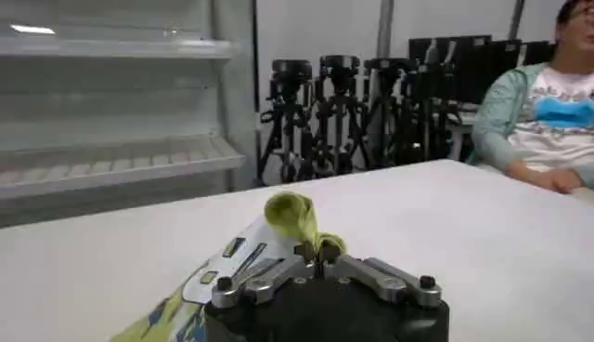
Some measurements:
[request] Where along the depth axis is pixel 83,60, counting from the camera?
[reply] 109.6 cm
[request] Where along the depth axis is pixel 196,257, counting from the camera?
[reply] 40.5 cm
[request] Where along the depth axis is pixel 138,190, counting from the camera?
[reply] 127.9 cm
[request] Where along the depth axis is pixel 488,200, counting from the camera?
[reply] 58.9 cm
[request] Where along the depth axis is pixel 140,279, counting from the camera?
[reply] 36.2 cm
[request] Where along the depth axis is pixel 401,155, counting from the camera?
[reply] 146.9 cm
